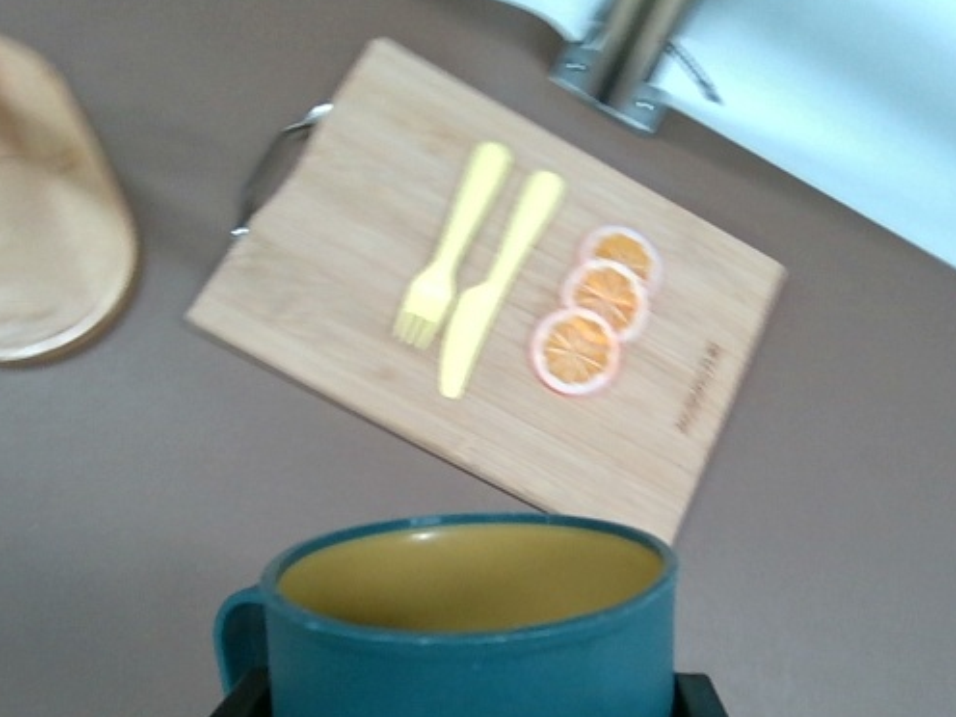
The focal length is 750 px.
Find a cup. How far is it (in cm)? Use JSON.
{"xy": [469, 665], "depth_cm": 10.5}
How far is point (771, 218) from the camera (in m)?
0.563
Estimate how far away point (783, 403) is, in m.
0.532
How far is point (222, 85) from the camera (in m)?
0.498
